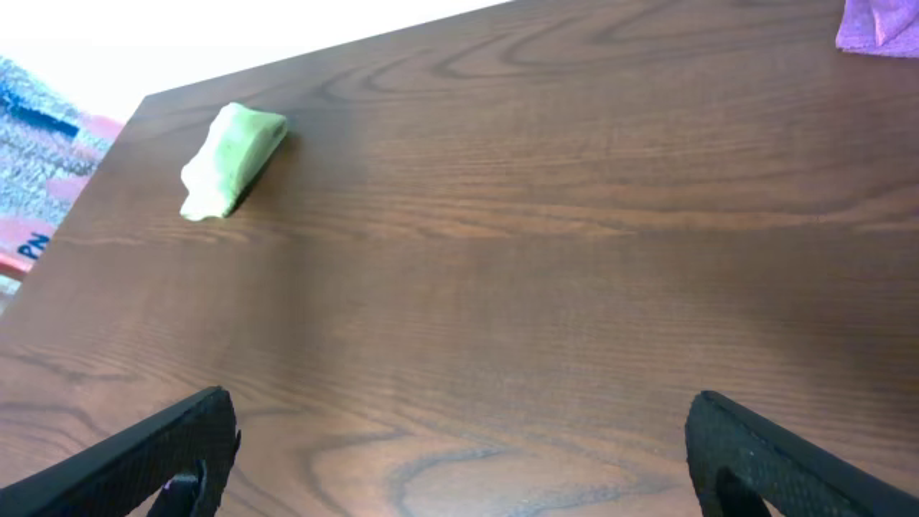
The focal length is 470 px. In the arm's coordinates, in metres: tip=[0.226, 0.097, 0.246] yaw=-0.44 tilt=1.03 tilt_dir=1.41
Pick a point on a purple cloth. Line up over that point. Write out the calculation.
Purple cloth: at (879, 29)
Spot straight below the gripper: (623, 500)
Error right in the picture ≈ 0.238 m
Error up in the picture ≈ 0.304 m
Picture right, in the arm's axes = (cos(yaw), sin(yaw)) = (cos(-0.44), sin(-0.44)) = (0.905, -0.426)
Picture up, in the arm's axes = (-sin(yaw), cos(yaw)) = (0.426, 0.905)
Move = error right × picture right + error up × picture up = 0.238 × (0.905, -0.426) + 0.304 × (0.426, 0.905) = (0.345, 0.174) m
Target = tip + move = (0.226, 0.097) + (0.345, 0.174) = (0.571, 0.271) m
Distance to move = √(0.345² + 0.174²) = 0.386 m
Lined up before moving (within 0.02 m)? 0.386 ≥ 0.02, so no
